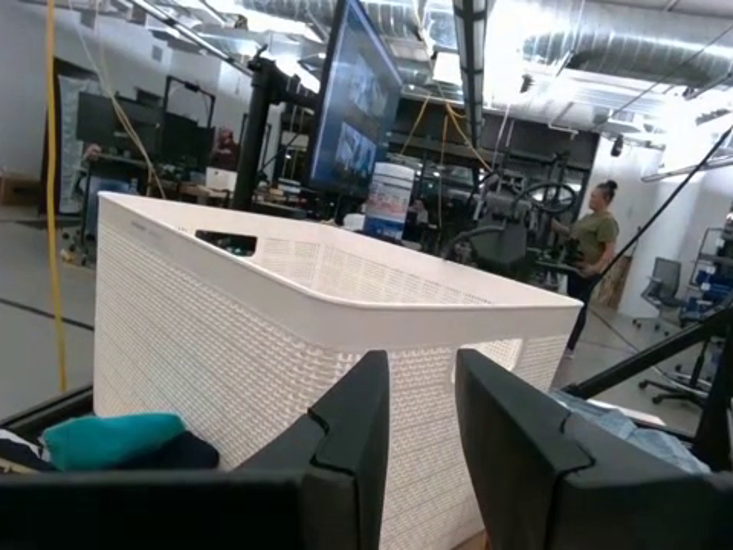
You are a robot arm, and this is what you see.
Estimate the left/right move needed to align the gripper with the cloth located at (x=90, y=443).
Left 14.8 cm.
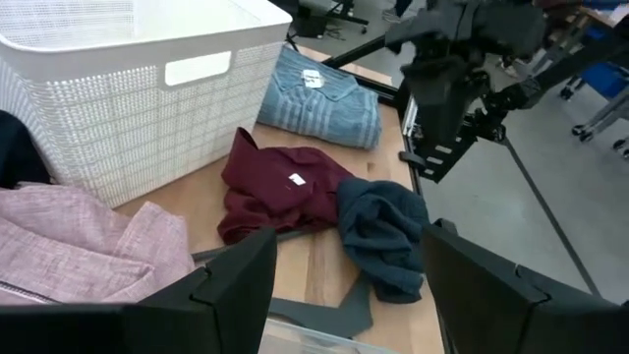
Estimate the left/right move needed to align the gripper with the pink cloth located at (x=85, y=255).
Left 20.7 cm.
